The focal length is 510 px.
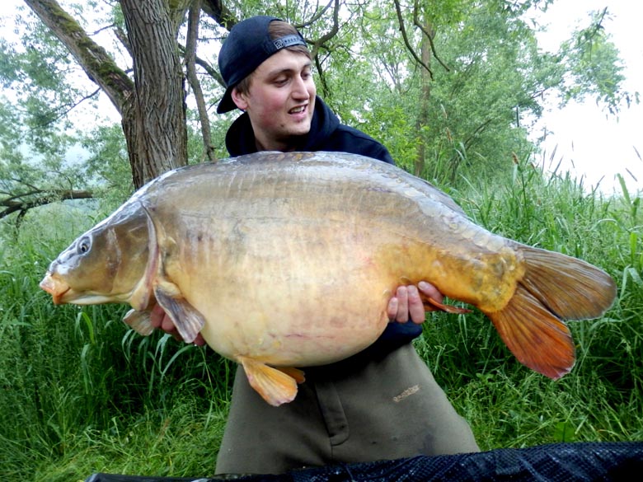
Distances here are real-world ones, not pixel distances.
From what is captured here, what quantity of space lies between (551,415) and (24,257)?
2.63 metres

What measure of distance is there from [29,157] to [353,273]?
1168cm

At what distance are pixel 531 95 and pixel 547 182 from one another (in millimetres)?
13631

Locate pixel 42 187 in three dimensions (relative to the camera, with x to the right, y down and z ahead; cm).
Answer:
(-560, -107, 1031)

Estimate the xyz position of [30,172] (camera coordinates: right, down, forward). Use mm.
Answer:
(-5944, -1400, 10516)

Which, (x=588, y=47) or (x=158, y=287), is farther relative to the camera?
(x=588, y=47)

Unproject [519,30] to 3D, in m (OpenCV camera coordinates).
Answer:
(2.52, -2.68, 6.54)

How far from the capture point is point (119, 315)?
227cm

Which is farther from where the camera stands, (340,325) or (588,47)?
(588,47)

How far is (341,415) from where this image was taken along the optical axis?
1.42 metres

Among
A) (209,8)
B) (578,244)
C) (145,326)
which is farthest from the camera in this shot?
(209,8)

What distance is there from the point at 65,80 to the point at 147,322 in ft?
35.2

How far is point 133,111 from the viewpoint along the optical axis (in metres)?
2.97

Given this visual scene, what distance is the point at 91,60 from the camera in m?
3.50

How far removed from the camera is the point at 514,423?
1756 millimetres

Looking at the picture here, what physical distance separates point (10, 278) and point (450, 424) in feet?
7.19

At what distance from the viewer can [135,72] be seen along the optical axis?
2.88 metres

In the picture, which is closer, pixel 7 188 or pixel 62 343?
pixel 62 343

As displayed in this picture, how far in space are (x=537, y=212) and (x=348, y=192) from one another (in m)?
1.50

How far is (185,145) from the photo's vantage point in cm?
302

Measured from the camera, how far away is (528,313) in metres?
1.05

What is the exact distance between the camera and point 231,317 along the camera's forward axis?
3.51ft

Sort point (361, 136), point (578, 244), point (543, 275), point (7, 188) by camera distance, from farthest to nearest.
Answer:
1. point (7, 188)
2. point (578, 244)
3. point (361, 136)
4. point (543, 275)
